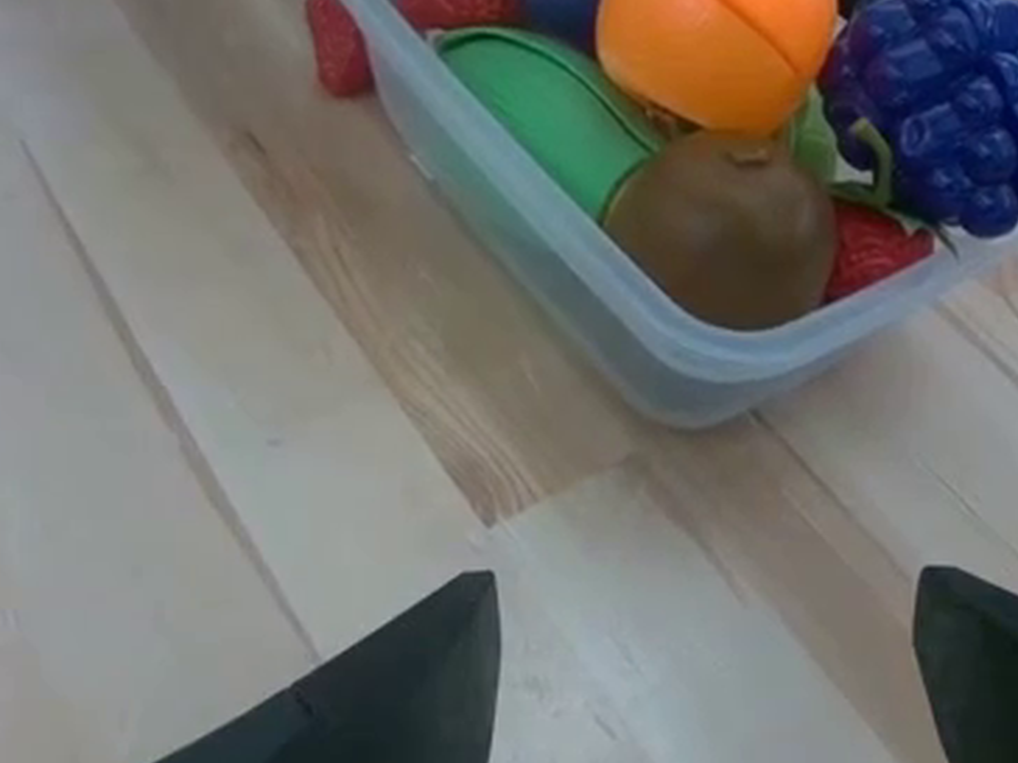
Prompt: Pulling the smooth orange near column 717, row 12 to centre it in the picture: is the trailing edge its left or right side? Format: JSON
Response: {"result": "right"}

Prompt: Suppose a half-photo thumbnail must include the smooth orange near column 717, row 12. Which half, left or right, should it show? Format: JSON
Response: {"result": "right"}

